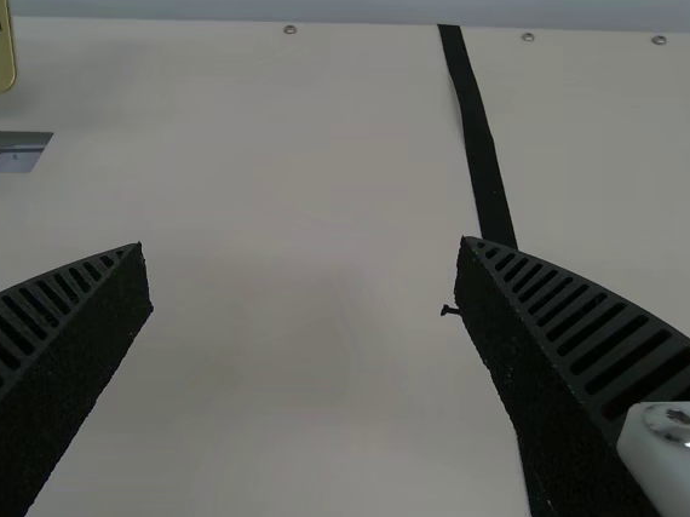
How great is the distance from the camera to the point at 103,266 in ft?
0.341

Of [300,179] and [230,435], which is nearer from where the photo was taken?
[230,435]

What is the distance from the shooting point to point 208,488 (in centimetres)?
24.5

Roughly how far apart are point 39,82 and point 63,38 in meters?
0.083

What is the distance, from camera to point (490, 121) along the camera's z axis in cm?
42.9

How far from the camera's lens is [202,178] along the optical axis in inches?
14.89

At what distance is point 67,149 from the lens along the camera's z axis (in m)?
0.394

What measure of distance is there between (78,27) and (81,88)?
123mm

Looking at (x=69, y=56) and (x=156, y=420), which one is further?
(x=69, y=56)

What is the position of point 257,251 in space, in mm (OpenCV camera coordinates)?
(-62, -5, 337)

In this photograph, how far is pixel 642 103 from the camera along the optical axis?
1.476ft

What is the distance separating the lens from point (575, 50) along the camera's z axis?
502 mm

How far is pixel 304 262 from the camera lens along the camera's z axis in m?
0.332

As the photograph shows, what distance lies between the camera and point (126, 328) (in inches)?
4.27

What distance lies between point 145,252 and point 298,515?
20.3cm

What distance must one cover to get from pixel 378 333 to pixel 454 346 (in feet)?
0.157

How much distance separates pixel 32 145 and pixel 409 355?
36.1 centimetres

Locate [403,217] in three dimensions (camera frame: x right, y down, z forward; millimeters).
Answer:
(44, -31, 359)

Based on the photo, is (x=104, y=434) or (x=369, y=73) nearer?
(x=104, y=434)

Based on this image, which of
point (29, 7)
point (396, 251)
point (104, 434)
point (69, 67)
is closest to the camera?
point (104, 434)

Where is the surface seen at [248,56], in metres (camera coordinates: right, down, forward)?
(-0.099, -0.207, 0.483)

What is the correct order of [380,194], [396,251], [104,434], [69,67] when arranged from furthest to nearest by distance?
[69,67], [380,194], [396,251], [104,434]

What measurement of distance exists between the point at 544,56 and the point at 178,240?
41.0cm
